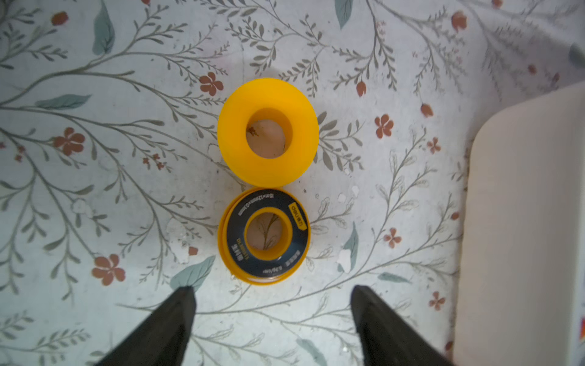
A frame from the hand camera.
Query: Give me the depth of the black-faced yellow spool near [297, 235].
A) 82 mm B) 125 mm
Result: B) 125 mm
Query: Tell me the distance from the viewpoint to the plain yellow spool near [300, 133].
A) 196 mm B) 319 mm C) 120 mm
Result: C) 120 mm
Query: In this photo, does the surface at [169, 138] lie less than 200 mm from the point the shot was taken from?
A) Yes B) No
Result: A) Yes
